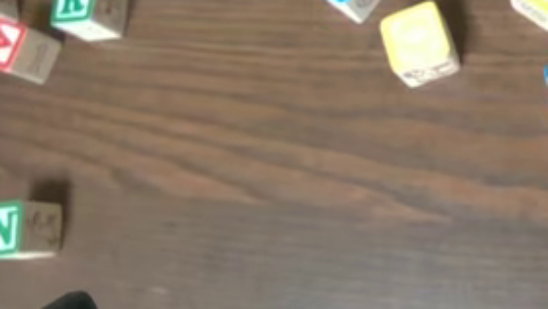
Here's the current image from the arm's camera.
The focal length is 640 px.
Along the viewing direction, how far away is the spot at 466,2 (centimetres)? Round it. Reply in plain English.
Somewhere near 33 cm.
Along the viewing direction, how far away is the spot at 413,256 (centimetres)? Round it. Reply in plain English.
About 32 cm.
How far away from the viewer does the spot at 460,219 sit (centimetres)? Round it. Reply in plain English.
The camera is 31 cm from the spot at 460,219.
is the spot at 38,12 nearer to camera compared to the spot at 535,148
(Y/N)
N.
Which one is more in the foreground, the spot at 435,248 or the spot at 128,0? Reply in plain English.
Should be the spot at 435,248.
